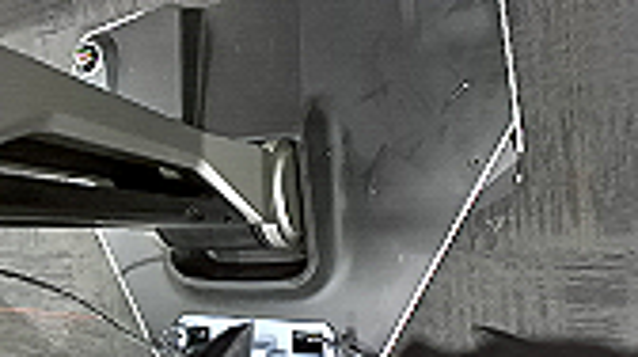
**Question:** depth from camera for the point at (431,233)
**Answer:** Roughly 37.3 cm.

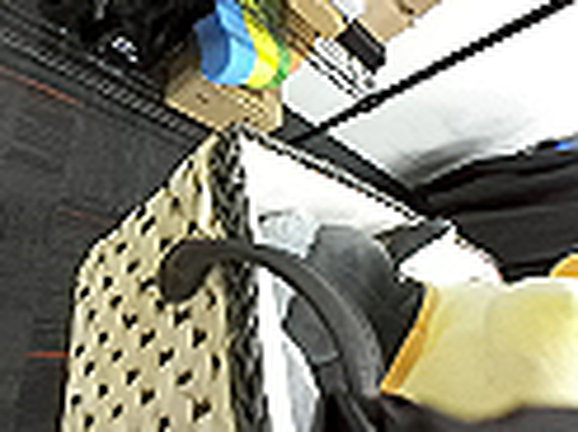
**Question:** depth from camera for the point at (566,129)
**Answer:** Roughly 184.3 cm.

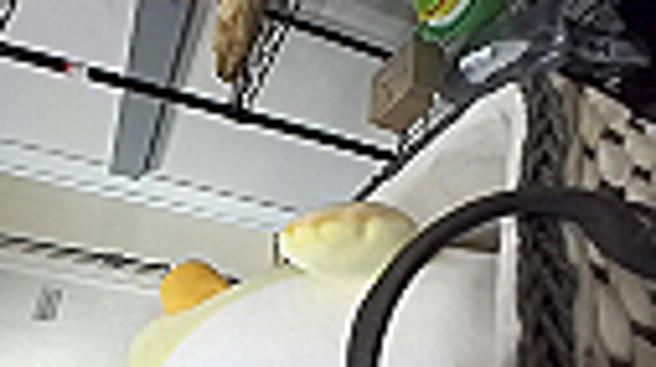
**Question:** depth from camera for the point at (69,348)
**Answer:** Roughly 250.0 cm.

